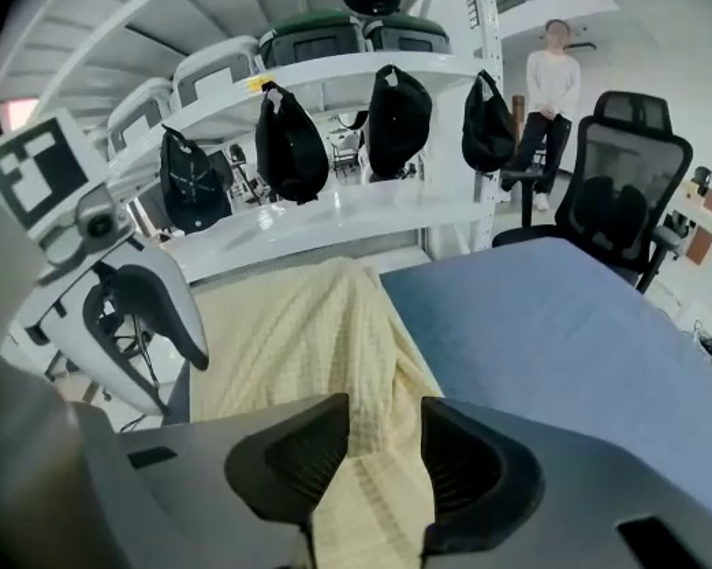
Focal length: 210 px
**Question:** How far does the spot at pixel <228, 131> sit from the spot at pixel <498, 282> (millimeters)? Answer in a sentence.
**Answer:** The spot at pixel <498, 282> and the spot at pixel <228, 131> sit about 1140 mm from each other.

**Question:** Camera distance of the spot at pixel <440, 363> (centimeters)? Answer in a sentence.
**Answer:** The camera sees the spot at pixel <440, 363> at a depth of 16.4 cm.

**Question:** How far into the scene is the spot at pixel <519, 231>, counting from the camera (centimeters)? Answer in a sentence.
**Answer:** Measured from the camera, the spot at pixel <519, 231> is 71.0 cm away.

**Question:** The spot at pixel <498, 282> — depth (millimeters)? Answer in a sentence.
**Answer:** The estimated depth of the spot at pixel <498, 282> from the camera is 223 mm.

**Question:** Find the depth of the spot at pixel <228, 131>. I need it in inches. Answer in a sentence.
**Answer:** Looking through the camera, the spot at pixel <228, 131> is about 29.6 in away.

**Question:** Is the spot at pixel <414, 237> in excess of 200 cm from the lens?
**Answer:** no

